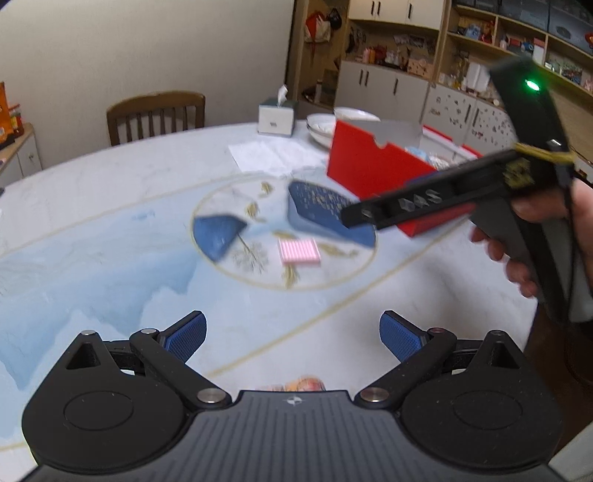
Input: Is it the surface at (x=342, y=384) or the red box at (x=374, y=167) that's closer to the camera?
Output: The surface at (x=342, y=384)
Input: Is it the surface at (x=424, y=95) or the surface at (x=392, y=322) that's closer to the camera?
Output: The surface at (x=392, y=322)
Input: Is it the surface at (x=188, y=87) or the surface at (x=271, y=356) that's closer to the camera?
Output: The surface at (x=271, y=356)
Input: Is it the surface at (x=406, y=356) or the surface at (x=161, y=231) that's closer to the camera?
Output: The surface at (x=406, y=356)
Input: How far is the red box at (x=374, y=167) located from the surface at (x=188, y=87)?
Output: About 1.098 m
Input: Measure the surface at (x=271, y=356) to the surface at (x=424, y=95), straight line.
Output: About 2.292 m
